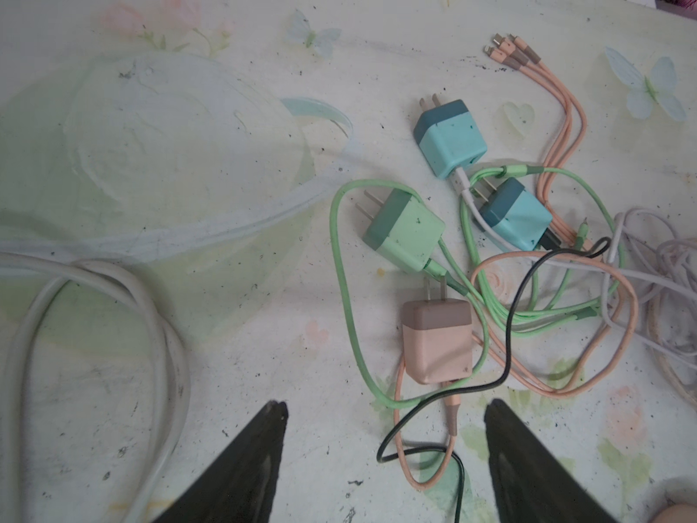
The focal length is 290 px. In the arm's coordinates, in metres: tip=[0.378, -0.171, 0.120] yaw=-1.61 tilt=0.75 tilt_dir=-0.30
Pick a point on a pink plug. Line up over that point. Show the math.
Pink plug: pixel (435, 344)
Going straight down, the gripper lands at: (346, 376)
Gap right in the picture ~ 0.050 m
Gap up in the picture ~ 0.019 m
Picture right, in the arm's axes = (cos(yaw), sin(yaw)) = (cos(-1.61), sin(-1.61)) = (-0.039, -0.999)
Picture up, in the arm's axes = (-sin(yaw), cos(yaw)) = (0.999, -0.039)
Move = gap right * picture right + gap up * picture up = 0.050 * (-0.039, -0.999) + 0.019 * (0.999, -0.039) = (0.017, -0.051) m
Goal = tip + move = (0.378, -0.171) + (0.017, -0.051) = (0.395, -0.222) m
Distance to move = sqrt(0.017**2 + (-0.051)**2) = 0.054 m
Lined up before moving (within 0.02 m)? 0.054 >= 0.02, so no
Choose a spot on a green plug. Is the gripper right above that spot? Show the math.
Green plug: pixel (404, 227)
Going straight down, the gripper lands at: (346, 376)
Gap right in the picture ~ 0.033 m
Gap up in the picture ~ 0.089 m
Picture right, in the arm's axes = (cos(yaw), sin(yaw)) = (cos(-1.61), sin(-1.61)) = (-0.039, -0.999)
Picture up, in the arm's axes = (-sin(yaw), cos(yaw)) = (0.999, -0.039)
Move = gap right * picture right + gap up * picture up = 0.033 * (-0.039, -0.999) + 0.089 * (0.999, -0.039) = (0.088, -0.036) m
Goal = tip + move = (0.378, -0.171) + (0.088, -0.036) = (0.466, -0.207) m
Distance to move = sqrt(0.088**2 + (-0.036)**2) = 0.095 m
Lined up (within 0.02 m)? 0.095 >= 0.02, so no
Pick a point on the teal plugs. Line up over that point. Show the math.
Teal plugs: pixel (449, 135)
Going straight down, the gripper lands at: (346, 376)
Gap right in the picture ~ 0.070 m
Gap up in the picture ~ 0.160 m
Picture right, in the arm's axes = (cos(yaw), sin(yaw)) = (cos(-1.61), sin(-1.61)) = (-0.039, -0.999)
Picture up, in the arm's axes = (-sin(yaw), cos(yaw)) = (0.999, -0.039)
Move = gap right * picture right + gap up * picture up = 0.070 * (-0.039, -0.999) + 0.160 * (0.999, -0.039) = (0.157, -0.076) m
Goal = tip + move = (0.378, -0.171) + (0.157, -0.076) = (0.535, -0.247) m
Distance to move = sqrt(0.157**2 + (-0.076)**2) = 0.174 m
Lined up before moving (within 0.02 m)? 0.174 >= 0.02, so no
